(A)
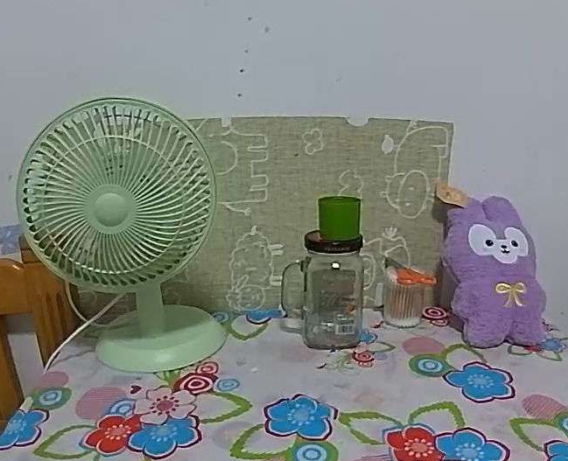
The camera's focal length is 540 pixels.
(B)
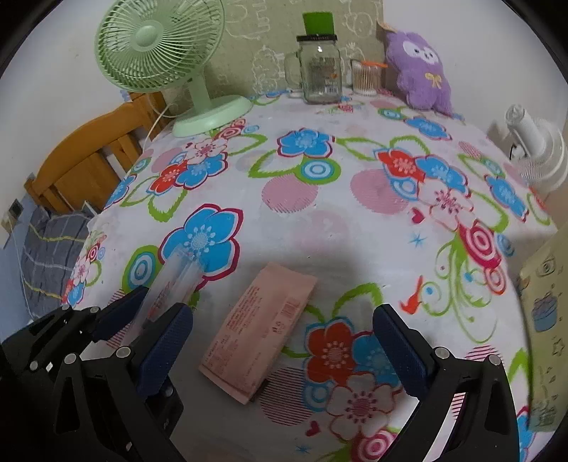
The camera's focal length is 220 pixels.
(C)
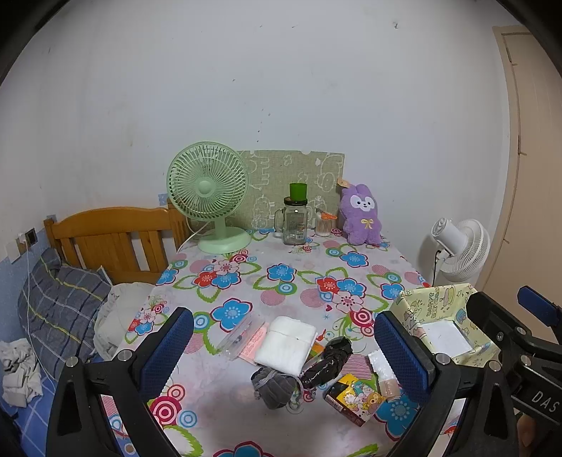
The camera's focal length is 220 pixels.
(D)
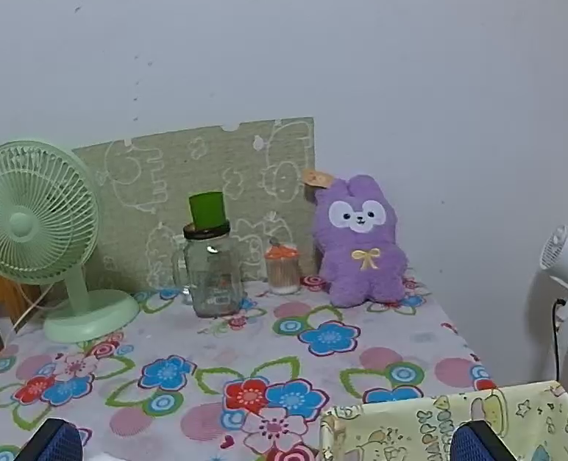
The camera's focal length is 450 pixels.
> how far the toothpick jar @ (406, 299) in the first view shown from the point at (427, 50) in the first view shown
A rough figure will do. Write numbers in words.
thirty-six centimetres
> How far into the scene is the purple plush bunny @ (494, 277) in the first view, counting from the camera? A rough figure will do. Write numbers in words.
sixty-eight centimetres
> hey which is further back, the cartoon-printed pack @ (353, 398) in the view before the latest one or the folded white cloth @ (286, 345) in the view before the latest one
the folded white cloth
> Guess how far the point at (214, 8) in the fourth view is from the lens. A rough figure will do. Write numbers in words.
seventy-one centimetres
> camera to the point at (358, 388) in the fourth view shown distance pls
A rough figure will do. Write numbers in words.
forty-nine centimetres
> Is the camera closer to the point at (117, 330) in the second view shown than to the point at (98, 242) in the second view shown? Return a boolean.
true
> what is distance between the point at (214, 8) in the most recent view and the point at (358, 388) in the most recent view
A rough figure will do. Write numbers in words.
sixty-four centimetres
